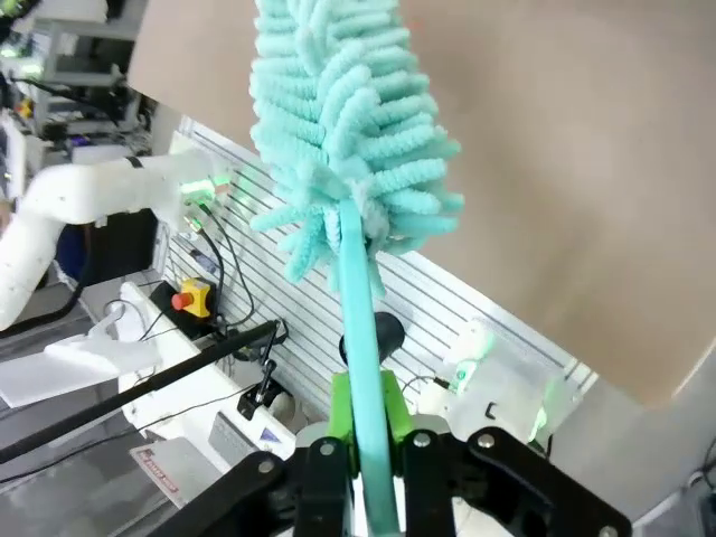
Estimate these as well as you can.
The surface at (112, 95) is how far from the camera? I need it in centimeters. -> 188.6cm.
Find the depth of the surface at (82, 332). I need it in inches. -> 121.6in.
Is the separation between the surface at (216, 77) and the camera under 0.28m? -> No.
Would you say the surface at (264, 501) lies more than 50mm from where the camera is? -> Yes.
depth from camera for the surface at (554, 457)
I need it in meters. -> 1.344m.
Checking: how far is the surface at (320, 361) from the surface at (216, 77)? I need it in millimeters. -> 599mm.
